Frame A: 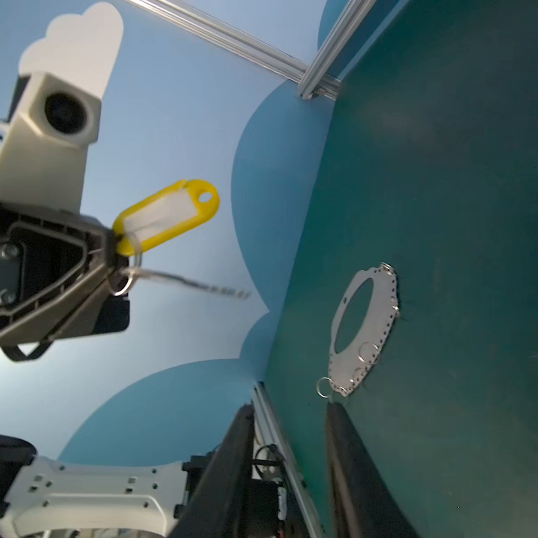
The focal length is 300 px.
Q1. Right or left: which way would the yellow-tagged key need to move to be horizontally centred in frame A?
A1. right

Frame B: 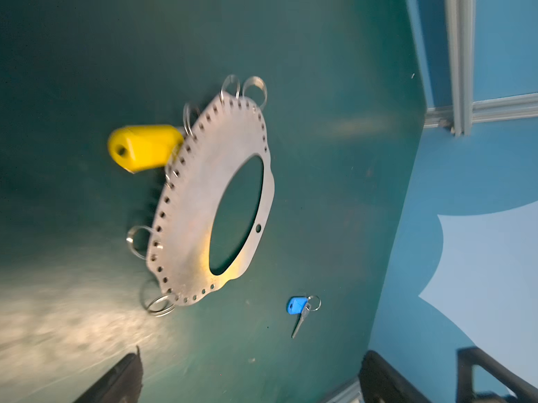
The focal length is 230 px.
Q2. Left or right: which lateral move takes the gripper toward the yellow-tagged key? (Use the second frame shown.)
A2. left

